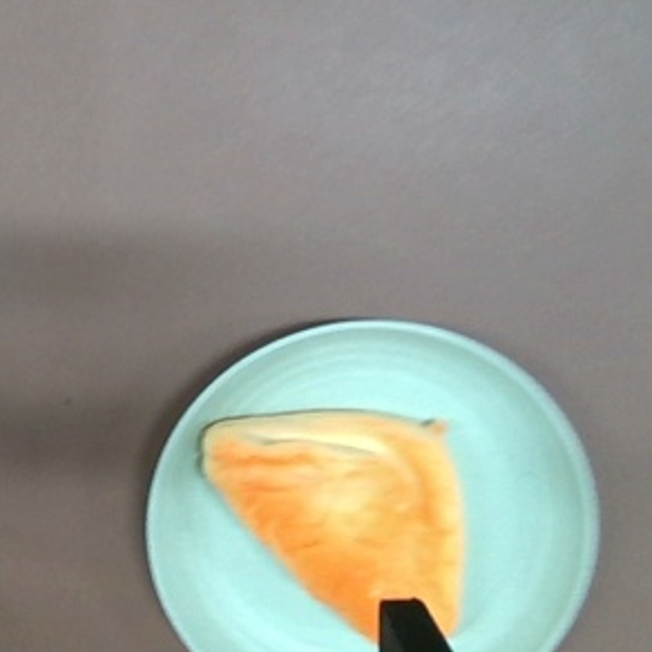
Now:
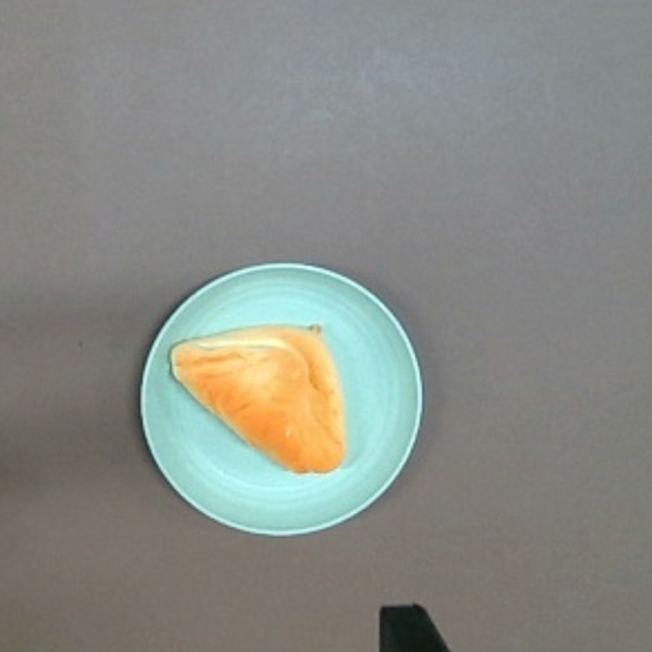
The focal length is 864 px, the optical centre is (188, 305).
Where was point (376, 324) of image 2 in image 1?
[531, 432]
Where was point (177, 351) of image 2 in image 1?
[215, 436]
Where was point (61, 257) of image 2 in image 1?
[52, 267]
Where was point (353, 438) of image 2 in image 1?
[470, 599]
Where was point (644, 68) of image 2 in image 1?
out of view
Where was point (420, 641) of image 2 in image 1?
on the gripper
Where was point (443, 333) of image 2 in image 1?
[631, 455]
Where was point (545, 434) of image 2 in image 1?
out of view
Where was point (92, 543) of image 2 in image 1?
out of view
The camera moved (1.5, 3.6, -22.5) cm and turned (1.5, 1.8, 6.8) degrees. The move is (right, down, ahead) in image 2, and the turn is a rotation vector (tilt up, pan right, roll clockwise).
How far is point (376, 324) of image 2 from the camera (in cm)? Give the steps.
Match in image 1: (531, 432)
Lens distortion: small
Corrected for the turn = (531, 432) rotated by (-1.5, -1.8, -6.8) degrees = (515, 414)
Disparity in x = 515 - 376 = 139 px
Pixels from centre = 515 - 188 = 327 px
Depth = (focal length * move right - pixels from centre * move ahead) / disparity = (864 * 1.5 - 327 * (-22.5)) / 139 = (1296 - (-7357.5)) / 139 = 8653.5 / 139 = 62.3 cm
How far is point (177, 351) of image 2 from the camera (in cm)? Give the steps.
Match in image 1: (215, 436)
Lens distortion: small
Corrected for the turn = (215, 436) rotated by (-1.5, -1.8, -6.8) degrees = (205, 457)
Disparity in y = 457 - 351 = 106 px
Pixels from centre = 457 - 305 = 152 px
Depth = (focal length * move down - pixels from centre * move ahead) / disparity = (864 * 3.6 - 152 * (-22.5)) / 106 = (3110.4 - (-3420)) / 106 = 6530.4 / 106 = 61.6 cm
